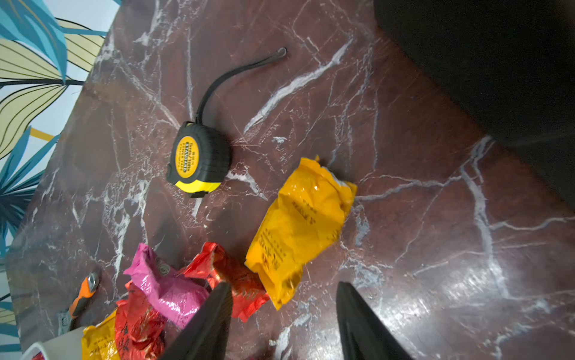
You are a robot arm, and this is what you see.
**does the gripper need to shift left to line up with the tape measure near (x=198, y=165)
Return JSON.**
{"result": true}

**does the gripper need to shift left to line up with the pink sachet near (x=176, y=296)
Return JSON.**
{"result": true}

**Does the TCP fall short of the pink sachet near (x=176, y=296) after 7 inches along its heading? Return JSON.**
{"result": false}

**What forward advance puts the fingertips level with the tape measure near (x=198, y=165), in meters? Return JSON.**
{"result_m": 0.122}

